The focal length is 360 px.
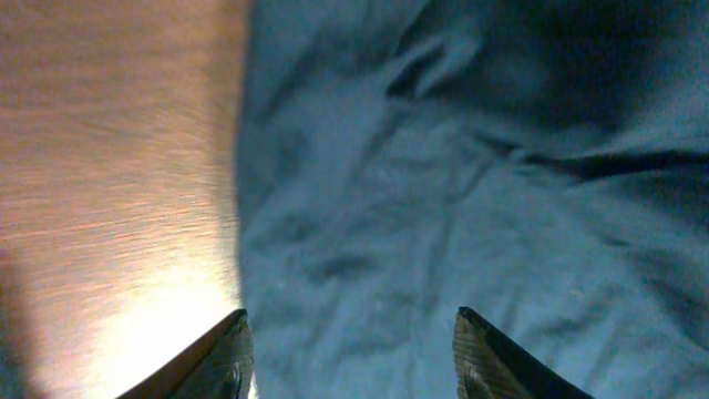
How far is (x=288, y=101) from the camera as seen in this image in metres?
0.139

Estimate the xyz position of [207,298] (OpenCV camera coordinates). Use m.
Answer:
(-0.069, 0.046, 0.167)

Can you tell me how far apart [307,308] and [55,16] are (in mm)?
151

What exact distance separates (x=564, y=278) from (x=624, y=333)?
5.0 cm

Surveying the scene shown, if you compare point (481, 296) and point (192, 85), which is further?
point (481, 296)

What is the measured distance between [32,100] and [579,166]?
0.220 metres

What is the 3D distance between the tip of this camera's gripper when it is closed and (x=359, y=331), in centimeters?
8.7

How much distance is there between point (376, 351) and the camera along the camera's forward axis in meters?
0.181

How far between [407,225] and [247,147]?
7.5 centimetres

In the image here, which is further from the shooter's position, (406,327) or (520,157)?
(406,327)

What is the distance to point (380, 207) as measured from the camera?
0.509 ft

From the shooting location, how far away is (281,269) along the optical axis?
164mm

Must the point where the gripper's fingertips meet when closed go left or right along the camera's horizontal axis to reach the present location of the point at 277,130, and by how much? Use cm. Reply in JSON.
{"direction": "left", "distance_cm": 3.0}

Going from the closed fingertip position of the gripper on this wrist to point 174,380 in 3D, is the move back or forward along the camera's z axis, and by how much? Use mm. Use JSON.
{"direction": "back", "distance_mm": 35}

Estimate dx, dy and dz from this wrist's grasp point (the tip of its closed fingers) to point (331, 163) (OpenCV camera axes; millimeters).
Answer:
(-9, -49, 53)

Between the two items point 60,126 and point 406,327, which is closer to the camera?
point 60,126

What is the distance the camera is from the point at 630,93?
0.140 meters

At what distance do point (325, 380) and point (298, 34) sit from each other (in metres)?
0.164

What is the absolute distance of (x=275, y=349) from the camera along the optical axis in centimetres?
17.9

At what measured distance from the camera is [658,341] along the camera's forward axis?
18.3cm

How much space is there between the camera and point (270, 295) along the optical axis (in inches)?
6.62

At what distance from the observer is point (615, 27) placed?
13.4 cm

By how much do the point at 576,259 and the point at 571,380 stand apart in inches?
2.95

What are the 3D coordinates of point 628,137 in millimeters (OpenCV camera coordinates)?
(111, -25, 145)

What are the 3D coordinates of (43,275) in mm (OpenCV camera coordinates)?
(-141, 34, 161)
